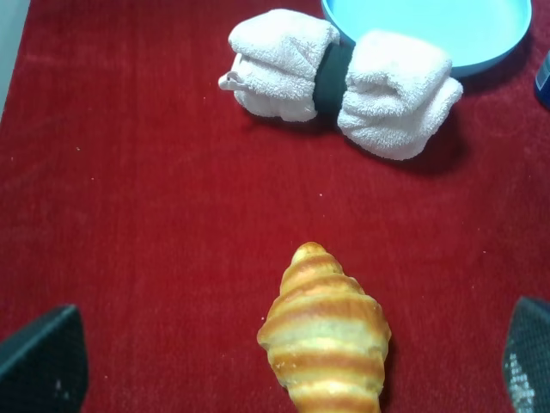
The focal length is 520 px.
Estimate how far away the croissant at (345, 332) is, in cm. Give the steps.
Physical size: about 8.2 cm
Opposite edges: (266, 321), (389, 339)
Size in the image = sqrt((389 - 266)^2 + (339 - 321)^2) = 124 px
Distance from the camera = focal length * physical size / size in the image = 520 * 8.2 / 124 = 34.4 cm
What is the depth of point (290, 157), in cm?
45.7
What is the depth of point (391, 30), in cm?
54.6
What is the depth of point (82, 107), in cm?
48.3
